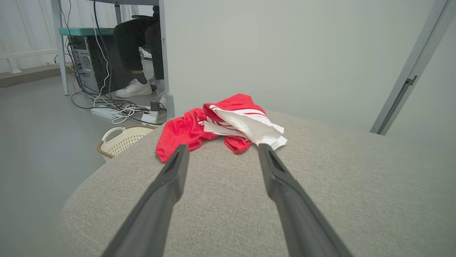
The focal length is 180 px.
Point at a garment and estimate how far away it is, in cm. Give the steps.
Position in the image: (233, 119)
Edges: (162, 132), (269, 120)
Size in the image = √((269 - 162)² + (132 - 120)²) = 108 px
True size ≈ 20.3 cm
Distance = focal length · true size / size in the image = 180 · 20.3 / 108 = 33.8 cm
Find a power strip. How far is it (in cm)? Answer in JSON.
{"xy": [100, 111], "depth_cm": 120.3}
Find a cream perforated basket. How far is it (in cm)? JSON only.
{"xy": [133, 129], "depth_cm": 79.0}
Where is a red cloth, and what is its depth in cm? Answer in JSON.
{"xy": [182, 129], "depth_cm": 35.5}
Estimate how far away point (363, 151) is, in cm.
34.6
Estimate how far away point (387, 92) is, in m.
0.627
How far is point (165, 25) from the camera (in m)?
0.765
